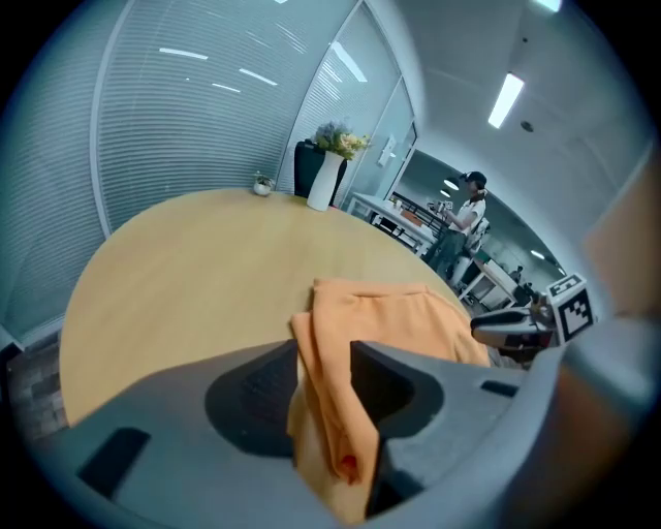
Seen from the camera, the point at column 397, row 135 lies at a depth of 6.4 ft.
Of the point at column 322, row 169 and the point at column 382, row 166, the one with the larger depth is the point at column 382, row 166.
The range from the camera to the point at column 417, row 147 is 9.1 ft.
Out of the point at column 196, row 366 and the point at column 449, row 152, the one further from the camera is the point at column 449, row 152.
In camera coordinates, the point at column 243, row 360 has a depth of 0.2 ft.
